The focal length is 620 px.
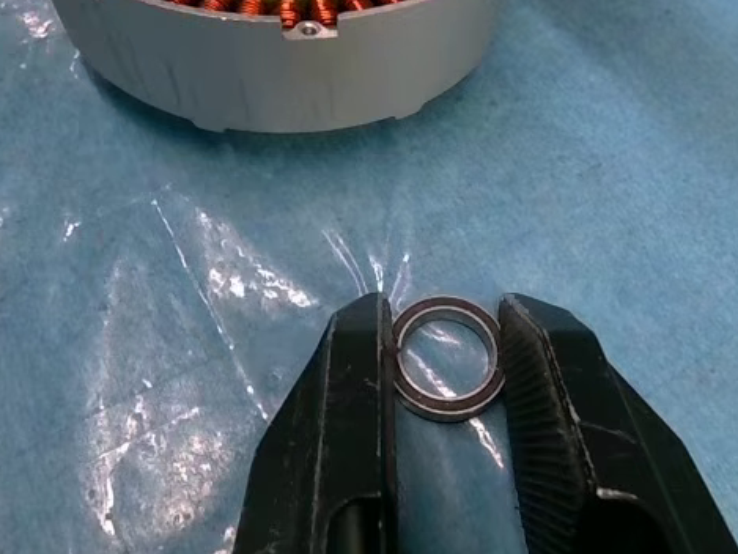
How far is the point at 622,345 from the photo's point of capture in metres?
0.104

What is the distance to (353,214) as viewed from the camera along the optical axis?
111 millimetres

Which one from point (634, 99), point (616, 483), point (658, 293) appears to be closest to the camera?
point (616, 483)

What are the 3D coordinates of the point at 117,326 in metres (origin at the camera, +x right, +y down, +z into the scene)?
(-0.040, 0.008, 0.099)

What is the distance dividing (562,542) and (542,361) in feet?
0.068

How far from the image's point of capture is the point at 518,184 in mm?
117

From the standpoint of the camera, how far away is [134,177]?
111 millimetres

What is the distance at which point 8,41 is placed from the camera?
0.125 meters

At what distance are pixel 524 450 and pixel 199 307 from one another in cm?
5.5

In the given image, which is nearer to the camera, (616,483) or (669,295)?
(616,483)

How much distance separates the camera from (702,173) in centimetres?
12.1

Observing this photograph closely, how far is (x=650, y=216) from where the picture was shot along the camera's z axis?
11.6 cm

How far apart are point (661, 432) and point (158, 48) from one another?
87mm

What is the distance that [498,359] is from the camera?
0.326 feet

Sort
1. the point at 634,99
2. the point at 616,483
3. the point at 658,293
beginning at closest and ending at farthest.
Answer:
the point at 616,483 → the point at 658,293 → the point at 634,99

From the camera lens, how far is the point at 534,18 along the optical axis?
0.457 ft

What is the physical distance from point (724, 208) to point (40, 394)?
0.124 m

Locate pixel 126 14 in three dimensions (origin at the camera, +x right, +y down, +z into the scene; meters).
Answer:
(-0.036, -0.039, 0.091)

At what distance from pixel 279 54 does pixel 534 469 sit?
0.068 metres

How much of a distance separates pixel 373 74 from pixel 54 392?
7.0 cm

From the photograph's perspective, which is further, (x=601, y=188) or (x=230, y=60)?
(x=601, y=188)

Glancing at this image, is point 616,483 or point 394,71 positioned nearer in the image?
point 616,483

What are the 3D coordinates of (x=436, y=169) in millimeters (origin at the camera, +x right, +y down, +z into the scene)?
(13, -20, 117)
